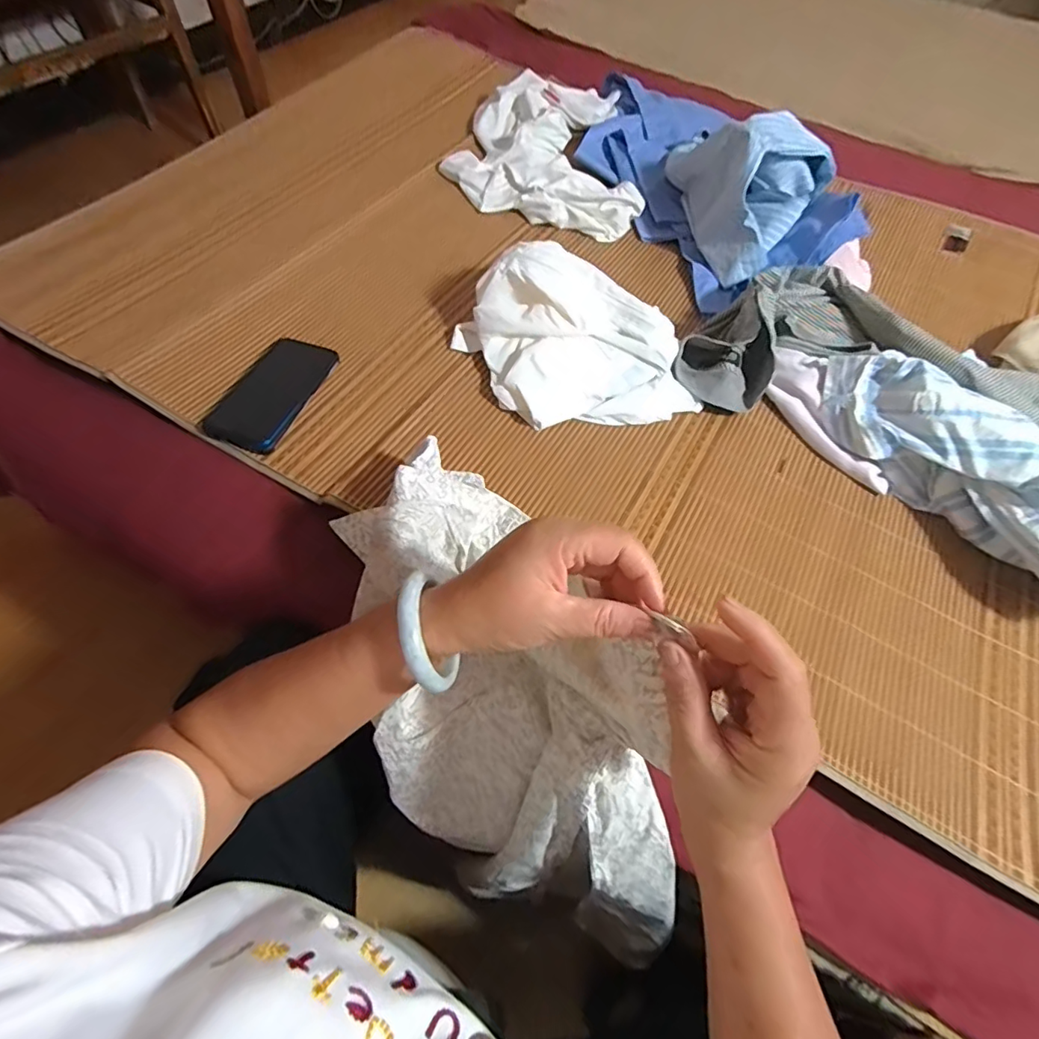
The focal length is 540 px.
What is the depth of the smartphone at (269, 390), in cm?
61.0
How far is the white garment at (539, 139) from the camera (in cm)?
90.5
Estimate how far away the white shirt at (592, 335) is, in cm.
62.9
